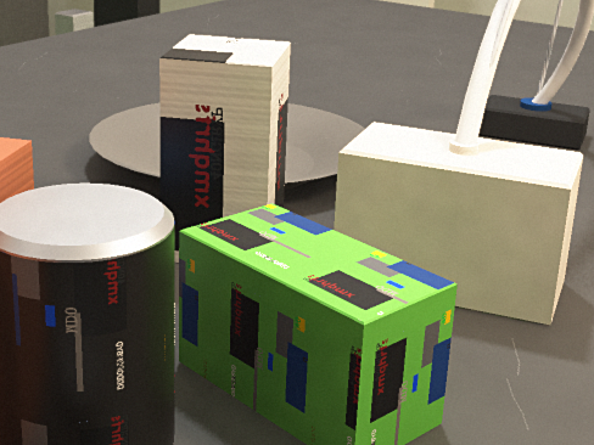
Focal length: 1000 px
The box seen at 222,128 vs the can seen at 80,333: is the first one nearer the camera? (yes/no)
No

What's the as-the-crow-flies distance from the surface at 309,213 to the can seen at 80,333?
13.5 inches

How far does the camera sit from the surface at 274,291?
17.0 inches

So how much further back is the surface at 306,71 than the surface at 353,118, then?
6.5 inches

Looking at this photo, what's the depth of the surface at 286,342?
17.1 inches

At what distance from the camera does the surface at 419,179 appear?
21.7 inches

